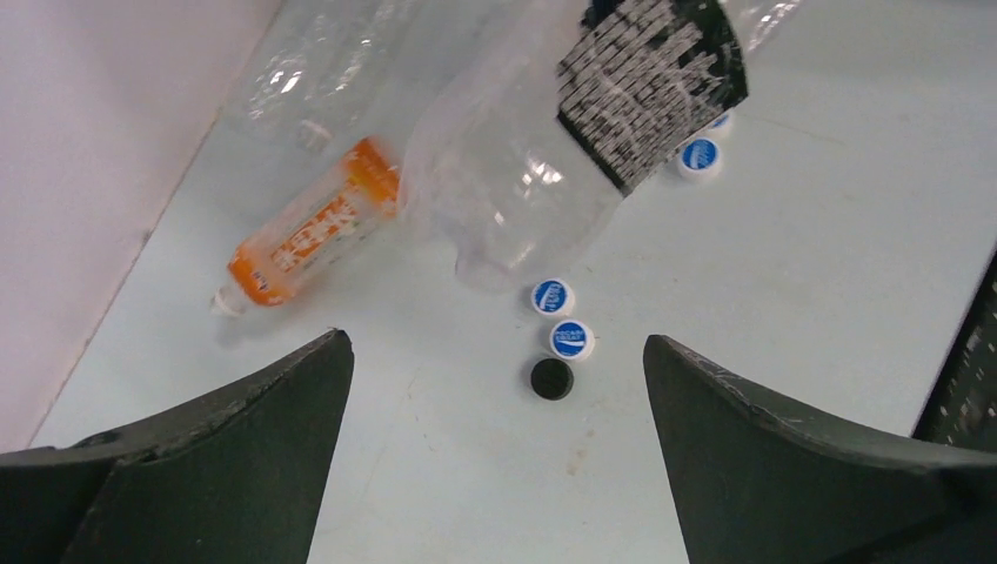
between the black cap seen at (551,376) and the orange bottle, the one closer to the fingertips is the black cap.
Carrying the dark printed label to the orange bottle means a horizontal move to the left in the frame.
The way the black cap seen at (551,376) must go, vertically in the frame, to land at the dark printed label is up.
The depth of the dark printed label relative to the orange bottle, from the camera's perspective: closer.
